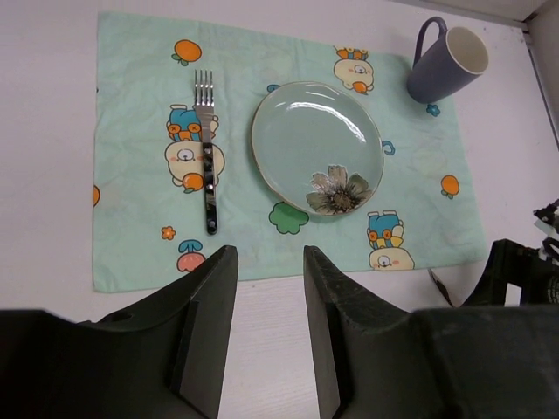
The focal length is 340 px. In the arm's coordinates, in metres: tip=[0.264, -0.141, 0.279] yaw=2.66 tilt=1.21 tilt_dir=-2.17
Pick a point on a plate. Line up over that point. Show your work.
Plate: pixel (315, 140)
Going straight down, the gripper lands at: (204, 295)
Offset right in the picture ≈ 0.139 m
Offset up in the picture ≈ 0.216 m
Picture right, in the arm's axes = (cos(yaw), sin(yaw)) = (cos(2.66), sin(2.66)) = (-0.886, 0.463)
Picture up, in the arm's axes = (-sin(yaw), cos(yaw)) = (-0.463, -0.886)
Move = offset right × picture right + offset up × picture up = 0.139 × (-0.886, 0.463) + 0.216 × (-0.463, -0.886) = (-0.223, -0.127) m
Target = tip + move = (0.264, -0.141) + (-0.223, -0.127) = (0.041, -0.268) m
Length of the move = √((-0.223)² + (-0.127)²) = 0.257 m
Lined up before the move (within 0.02 m)? 0.257 ≥ 0.02, so no
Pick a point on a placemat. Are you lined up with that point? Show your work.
Placemat: pixel (417, 223)
Going straight down, the gripper lands at: (204, 295)
Offset right in the picture ≈ 0.308 m
Offset up in the picture ≈ 0.111 m
Picture right, in the arm's axes = (cos(yaw), sin(yaw)) = (cos(2.66), sin(2.66)) = (-0.886, 0.463)
Picture up, in the arm's axes = (-sin(yaw), cos(yaw)) = (-0.463, -0.886)
Move = offset right × picture right + offset up × picture up = 0.308 × (-0.886, 0.463) + 0.111 × (-0.463, -0.886) = (-0.324, 0.044) m
Target = tip + move = (0.264, -0.141) + (-0.324, 0.044) = (-0.060, -0.097) m
Length of the move = √((-0.324)² + 0.044²) = 0.327 m
Lined up (within 0.02 m)? 0.327 ≥ 0.02, so no
